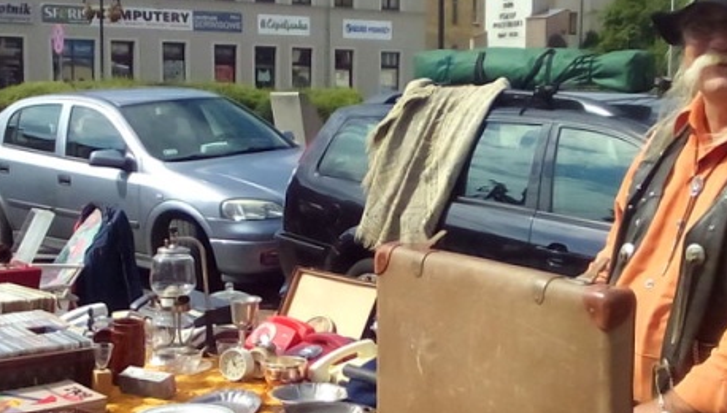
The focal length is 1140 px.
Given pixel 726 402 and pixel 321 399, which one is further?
pixel 321 399

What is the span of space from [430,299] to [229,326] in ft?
7.37

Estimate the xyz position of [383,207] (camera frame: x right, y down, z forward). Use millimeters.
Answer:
(106, 4, 6182)

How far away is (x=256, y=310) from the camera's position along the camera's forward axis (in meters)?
3.96

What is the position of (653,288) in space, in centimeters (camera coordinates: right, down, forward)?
(58, 16, 231)

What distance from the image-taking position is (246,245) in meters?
8.09

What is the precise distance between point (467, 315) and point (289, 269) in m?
5.32

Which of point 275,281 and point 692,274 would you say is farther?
point 275,281

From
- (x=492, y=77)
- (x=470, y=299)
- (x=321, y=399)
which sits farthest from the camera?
(x=492, y=77)

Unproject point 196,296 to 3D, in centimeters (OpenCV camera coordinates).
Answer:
(-61, 33, 417)

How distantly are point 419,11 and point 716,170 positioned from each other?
49.4 meters

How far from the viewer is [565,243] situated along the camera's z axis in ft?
17.5

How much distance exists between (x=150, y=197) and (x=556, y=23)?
8.92m

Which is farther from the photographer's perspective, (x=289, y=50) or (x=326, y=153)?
(x=289, y=50)

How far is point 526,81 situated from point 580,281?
15.3 ft

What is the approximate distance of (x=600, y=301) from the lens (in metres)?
1.47

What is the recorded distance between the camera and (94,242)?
4727mm

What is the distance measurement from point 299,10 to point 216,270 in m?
39.8

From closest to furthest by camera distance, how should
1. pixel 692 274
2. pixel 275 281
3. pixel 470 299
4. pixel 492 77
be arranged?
pixel 470 299 → pixel 692 274 → pixel 492 77 → pixel 275 281

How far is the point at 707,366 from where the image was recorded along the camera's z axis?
1999 millimetres

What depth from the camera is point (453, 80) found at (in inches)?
257

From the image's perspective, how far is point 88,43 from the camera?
1659 inches

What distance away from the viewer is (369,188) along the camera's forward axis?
250 inches
